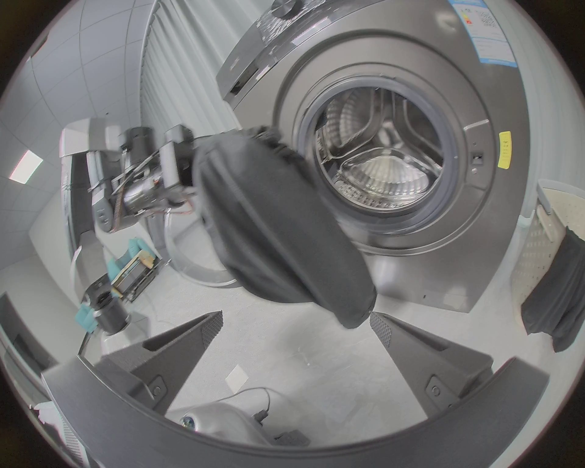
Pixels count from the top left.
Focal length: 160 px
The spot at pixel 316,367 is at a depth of 42 centimeters.
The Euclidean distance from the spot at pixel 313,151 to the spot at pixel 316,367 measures 65 centimeters.
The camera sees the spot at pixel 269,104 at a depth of 29 centimeters.
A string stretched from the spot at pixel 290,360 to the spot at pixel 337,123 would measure 88 centimeters.
